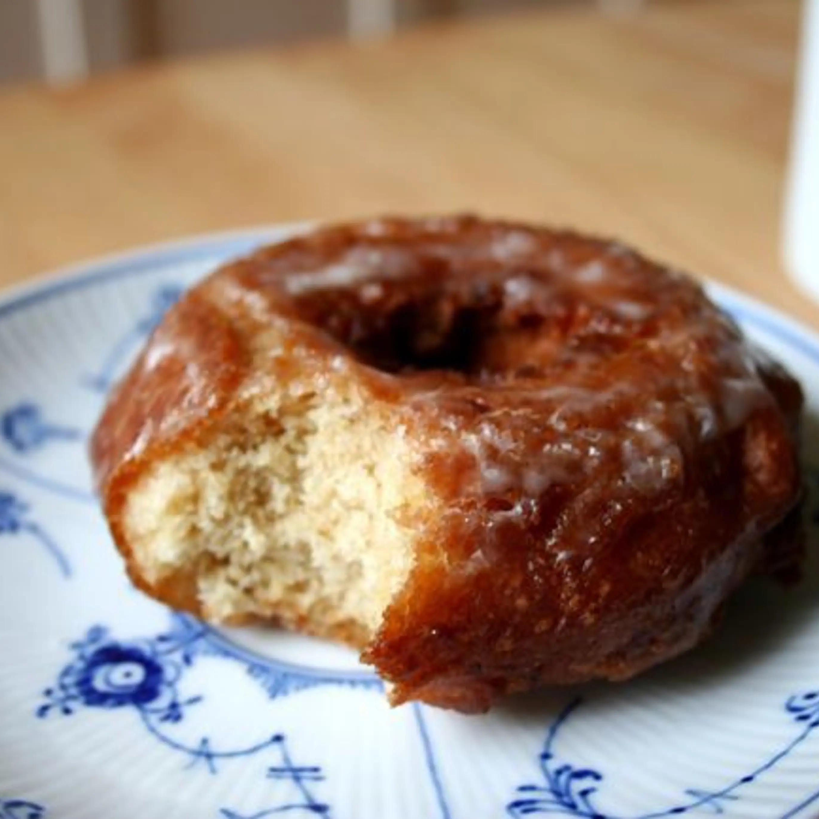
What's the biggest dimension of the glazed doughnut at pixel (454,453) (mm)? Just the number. 88
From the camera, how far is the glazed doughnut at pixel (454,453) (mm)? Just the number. 232
